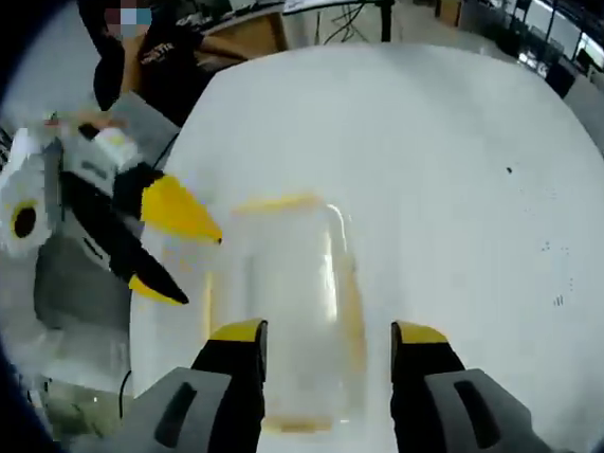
Seen from the camera, the spot at (486, 193) lies at a depth of 21.6 centimetres.
From the look of it, the spot at (300, 323) is 20.6 centimetres from the camera.
The estimated depth of the spot at (146, 215) from the camera is 8.4 centimetres.
The spot at (351, 370) lies at roughly 17.6 centimetres from the camera.
In camera coordinates, the spot at (305, 278) has a depth of 22.5 centimetres.
